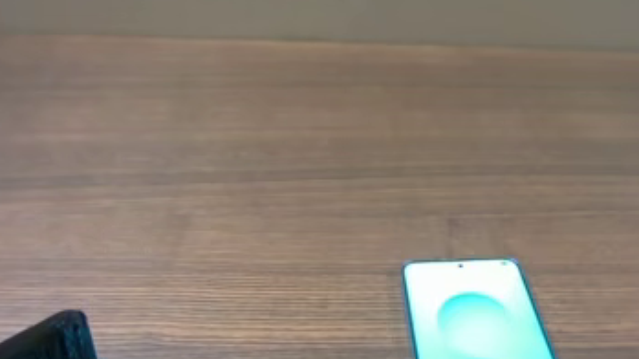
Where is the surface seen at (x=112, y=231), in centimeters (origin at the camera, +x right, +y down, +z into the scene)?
(-12.5, 3.1, 38.3)

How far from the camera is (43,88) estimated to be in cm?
53.2

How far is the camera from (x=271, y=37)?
62.8cm

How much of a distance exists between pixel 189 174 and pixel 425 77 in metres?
0.242

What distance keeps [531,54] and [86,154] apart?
0.427 metres

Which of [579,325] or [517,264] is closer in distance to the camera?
[579,325]

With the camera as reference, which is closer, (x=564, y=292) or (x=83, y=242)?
(x=564, y=292)

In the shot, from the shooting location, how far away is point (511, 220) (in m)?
0.382

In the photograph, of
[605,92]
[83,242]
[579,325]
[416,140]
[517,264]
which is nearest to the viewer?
[579,325]

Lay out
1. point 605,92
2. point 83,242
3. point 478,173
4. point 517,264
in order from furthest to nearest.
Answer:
1. point 605,92
2. point 478,173
3. point 83,242
4. point 517,264

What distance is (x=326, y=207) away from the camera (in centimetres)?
39.8

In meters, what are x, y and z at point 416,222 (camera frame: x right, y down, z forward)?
(0.064, 0.028, 0.384)

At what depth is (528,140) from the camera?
45.8cm

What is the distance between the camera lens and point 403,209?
395 millimetres

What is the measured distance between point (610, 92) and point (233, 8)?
0.383m

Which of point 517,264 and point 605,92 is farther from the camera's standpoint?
point 605,92

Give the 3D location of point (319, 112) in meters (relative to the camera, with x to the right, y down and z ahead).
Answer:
(0.001, -0.056, 0.495)

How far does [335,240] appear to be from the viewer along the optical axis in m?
0.372

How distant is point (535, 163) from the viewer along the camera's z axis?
0.433m

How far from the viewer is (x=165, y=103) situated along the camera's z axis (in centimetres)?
51.1

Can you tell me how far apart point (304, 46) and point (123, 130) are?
8.16 inches

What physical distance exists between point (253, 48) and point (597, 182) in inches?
13.87

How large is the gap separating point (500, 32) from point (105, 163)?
1.351 feet
